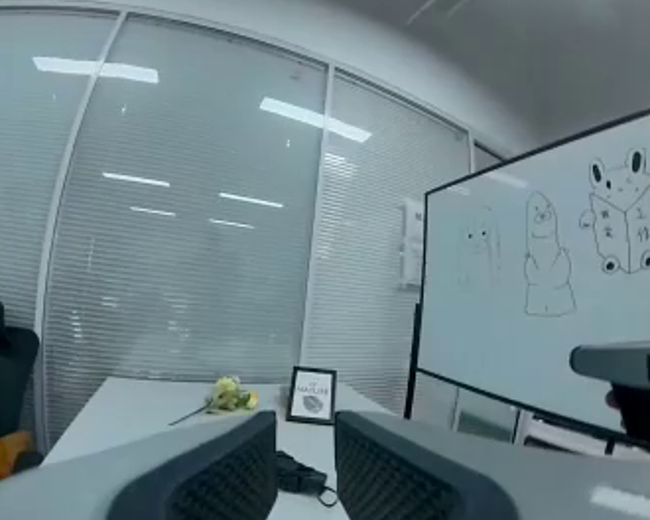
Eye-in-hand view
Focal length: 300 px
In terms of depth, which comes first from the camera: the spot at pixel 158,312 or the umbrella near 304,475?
the umbrella near 304,475

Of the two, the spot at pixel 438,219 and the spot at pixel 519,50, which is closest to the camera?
the spot at pixel 438,219

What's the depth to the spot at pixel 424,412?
1.64 metres

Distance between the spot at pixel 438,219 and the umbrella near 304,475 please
1.27 metres

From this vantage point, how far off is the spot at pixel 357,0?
1.69 metres

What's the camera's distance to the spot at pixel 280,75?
1.40 metres

